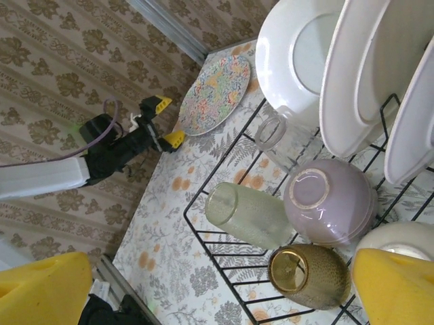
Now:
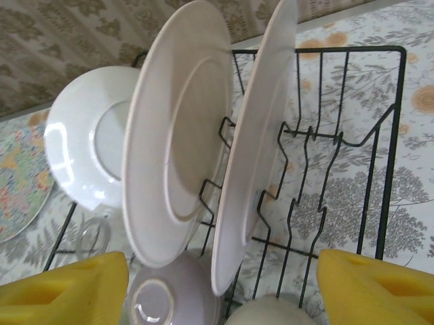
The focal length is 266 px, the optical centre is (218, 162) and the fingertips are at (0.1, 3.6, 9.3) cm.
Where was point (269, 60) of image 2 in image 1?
out of view
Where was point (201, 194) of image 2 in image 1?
[384, 107]
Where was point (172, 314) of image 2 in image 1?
[326, 197]
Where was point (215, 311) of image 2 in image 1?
[367, 212]
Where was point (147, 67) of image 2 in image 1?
out of view
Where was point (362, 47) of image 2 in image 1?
out of view
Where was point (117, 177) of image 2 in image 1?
[305, 85]
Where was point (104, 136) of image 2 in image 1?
[301, 49]
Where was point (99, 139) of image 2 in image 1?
[296, 51]
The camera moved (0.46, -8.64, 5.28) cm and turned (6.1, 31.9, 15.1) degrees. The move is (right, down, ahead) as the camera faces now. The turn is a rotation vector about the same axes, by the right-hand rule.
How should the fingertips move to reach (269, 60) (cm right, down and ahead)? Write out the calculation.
Match in image 1: out of view, so can't triangulate
Depth by eye ≈ 15.0 cm
Right of the camera = (x − centre x) × depth / focal length = (269 − 218) × 15.0 / 266 = 2.9 cm
Down from the camera = (y − centre y) × depth / focal length = (60 − 162) × 15.0 / 266 = -5.8 cm
From the fingertips = (right, down, depth) − fingertips = (2.9, -5.8, 15.0) − (0.1, 3.6, 9.3) = (2.8, -9.4, 5.7) cm
Between the fingers? no
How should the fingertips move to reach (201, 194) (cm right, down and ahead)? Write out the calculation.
Match in image 1: (384, 107)
Lens distortion: small
Without the rotation = (384, 107) rotated by (-6.1, -31.9, -15.1) degrees = (206, 125)
Shift in y = 125 − 194 = -69 px
Pixels from centre = 125 − 162 = -37 px
Depth = (focal length × move down − pixels from centre × move ahead) / shift = (266 × (-8.64) − (-37) × 5.28) / (-69) = (-2298.24 − (-195.36)) / (-69) = -2102.88 / (-69) = 30.5 cm
Right of the camera = (x − centre x) × depth / focal length = (201 − 218) × 30.5 / 266 = -1.9 cm
Down from the camera = (y − centre y) × depth / focal length = (194 − 162) × 30.5 / 266 = 3.7 cm
From the fingertips = (right, down, depth) − fingertips = (-1.9, 3.7, 30.5) − (0.1, 3.6, 9.3) = (-2.0, 0.1, 21.2) cm
Between the fingers? no
